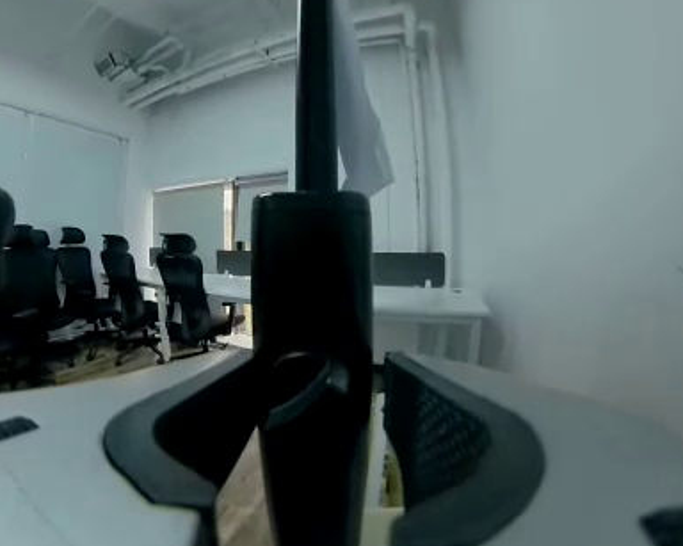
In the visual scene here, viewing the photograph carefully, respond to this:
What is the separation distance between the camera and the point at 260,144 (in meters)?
2.260

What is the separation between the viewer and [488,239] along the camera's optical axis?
160.8cm

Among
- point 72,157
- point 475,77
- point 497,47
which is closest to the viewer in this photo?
point 497,47

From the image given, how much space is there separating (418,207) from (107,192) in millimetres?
3269

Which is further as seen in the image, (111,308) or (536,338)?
(111,308)

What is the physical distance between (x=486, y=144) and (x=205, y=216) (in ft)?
8.825

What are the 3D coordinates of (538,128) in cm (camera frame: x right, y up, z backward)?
(74.0, 49.5, -78.6)

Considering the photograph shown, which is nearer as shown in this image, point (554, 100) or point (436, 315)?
point (554, 100)

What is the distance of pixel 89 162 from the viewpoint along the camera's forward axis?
2025mm

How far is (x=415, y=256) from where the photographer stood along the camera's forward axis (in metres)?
1.867

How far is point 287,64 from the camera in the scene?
6.620 feet

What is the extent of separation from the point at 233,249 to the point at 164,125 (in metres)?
1.855

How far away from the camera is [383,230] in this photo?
207.2 centimetres

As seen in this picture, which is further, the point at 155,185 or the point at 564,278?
the point at 155,185

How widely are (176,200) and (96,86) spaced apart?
1.682m

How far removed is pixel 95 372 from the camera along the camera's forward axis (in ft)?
5.534

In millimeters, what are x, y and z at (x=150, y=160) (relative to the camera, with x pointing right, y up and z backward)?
(-2396, 1335, -2671)

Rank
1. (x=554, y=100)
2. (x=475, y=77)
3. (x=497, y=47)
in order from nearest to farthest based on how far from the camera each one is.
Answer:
1. (x=554, y=100)
2. (x=497, y=47)
3. (x=475, y=77)

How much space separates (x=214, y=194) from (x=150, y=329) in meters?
1.585

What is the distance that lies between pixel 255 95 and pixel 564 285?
2.762m

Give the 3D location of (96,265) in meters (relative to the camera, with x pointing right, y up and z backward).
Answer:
(-2.691, -0.029, -2.314)

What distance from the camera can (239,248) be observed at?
102.79 inches

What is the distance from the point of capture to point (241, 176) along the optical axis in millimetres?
2391
